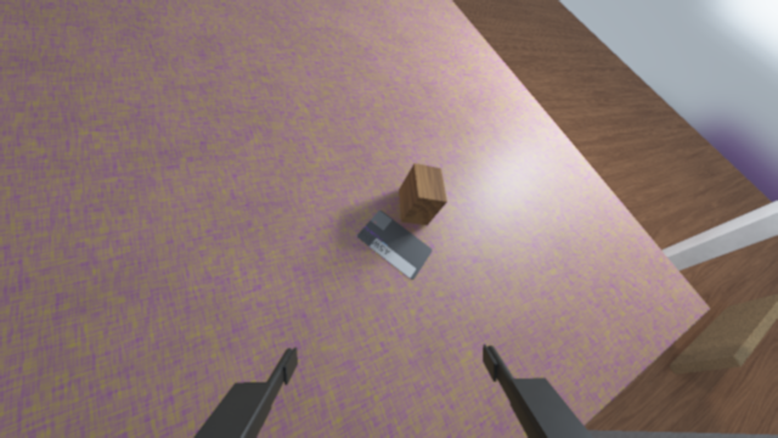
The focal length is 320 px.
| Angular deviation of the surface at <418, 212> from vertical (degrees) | 0 |
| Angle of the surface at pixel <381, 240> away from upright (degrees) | 90 |
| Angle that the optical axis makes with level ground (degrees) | 53 |
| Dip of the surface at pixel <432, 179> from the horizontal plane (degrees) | 0 |
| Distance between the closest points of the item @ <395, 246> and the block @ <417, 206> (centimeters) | 0.5 |
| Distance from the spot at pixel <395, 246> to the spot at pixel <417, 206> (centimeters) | 5.6 |
